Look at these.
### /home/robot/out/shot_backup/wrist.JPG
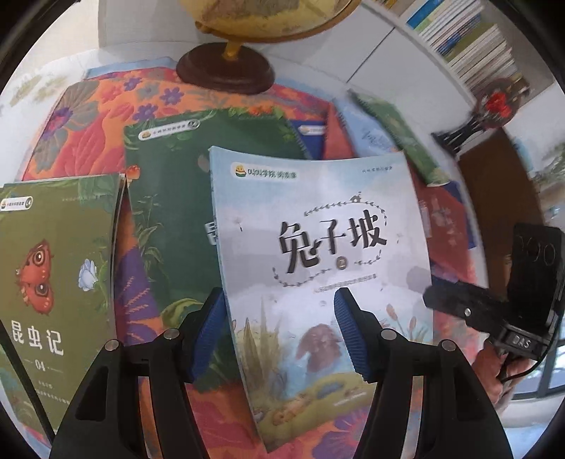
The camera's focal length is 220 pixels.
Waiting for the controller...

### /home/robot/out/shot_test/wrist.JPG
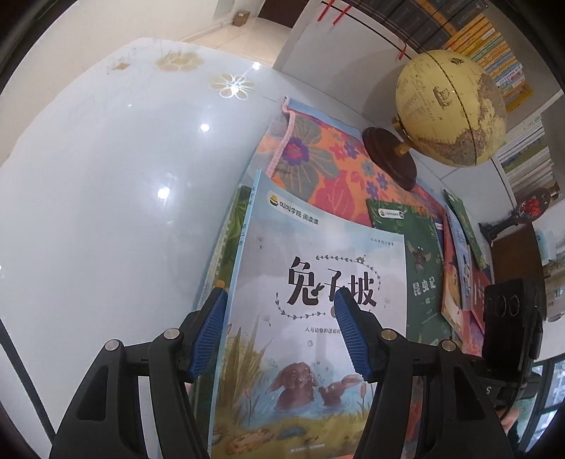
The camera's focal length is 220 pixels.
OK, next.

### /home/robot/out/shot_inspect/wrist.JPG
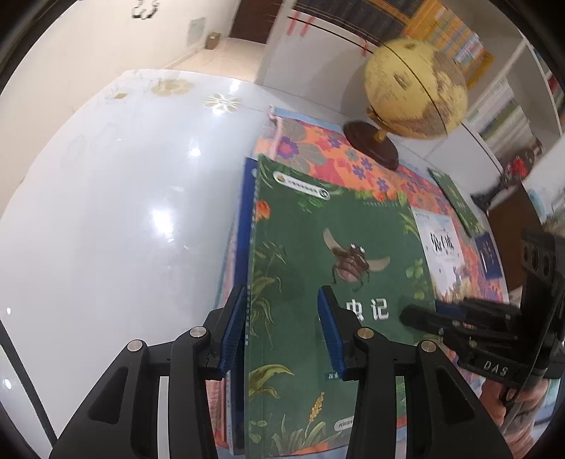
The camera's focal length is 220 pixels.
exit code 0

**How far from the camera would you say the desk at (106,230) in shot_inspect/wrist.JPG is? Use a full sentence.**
The distance between the lens and the desk at (106,230) in shot_inspect/wrist.JPG is 16.6 cm.

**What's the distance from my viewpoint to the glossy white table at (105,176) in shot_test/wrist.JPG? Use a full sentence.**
The z-distance from the camera to the glossy white table at (105,176) in shot_test/wrist.JPG is 15.2 cm.

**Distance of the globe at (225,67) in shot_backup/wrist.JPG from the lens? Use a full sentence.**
The globe at (225,67) in shot_backup/wrist.JPG sits 20.5 cm from the camera.

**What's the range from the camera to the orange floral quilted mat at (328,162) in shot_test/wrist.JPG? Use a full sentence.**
The distance from the camera to the orange floral quilted mat at (328,162) in shot_test/wrist.JPG comes out to 24.7 cm.

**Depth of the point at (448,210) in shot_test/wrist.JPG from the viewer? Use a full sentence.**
Along the camera's viewing axis, the point at (448,210) in shot_test/wrist.JPG is 33.9 cm out.

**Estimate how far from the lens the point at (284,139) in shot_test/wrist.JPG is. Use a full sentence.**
The camera depth at the point at (284,139) in shot_test/wrist.JPG is 22.5 cm.

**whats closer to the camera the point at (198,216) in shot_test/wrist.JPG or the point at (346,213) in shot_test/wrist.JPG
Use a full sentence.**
Comparing how far the point at (198,216) in shot_test/wrist.JPG and the point at (346,213) in shot_test/wrist.JPG are from the camera, the nearer is the point at (198,216) in shot_test/wrist.JPG.

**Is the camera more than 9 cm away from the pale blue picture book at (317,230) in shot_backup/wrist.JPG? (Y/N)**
Y

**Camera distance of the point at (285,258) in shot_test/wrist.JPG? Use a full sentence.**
The point at (285,258) in shot_test/wrist.JPG lies at roughly 14.5 cm from the camera.

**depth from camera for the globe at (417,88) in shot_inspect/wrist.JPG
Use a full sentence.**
From the lens, the globe at (417,88) in shot_inspect/wrist.JPG is about 20.4 cm away.

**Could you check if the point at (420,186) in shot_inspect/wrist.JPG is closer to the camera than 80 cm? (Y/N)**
Y

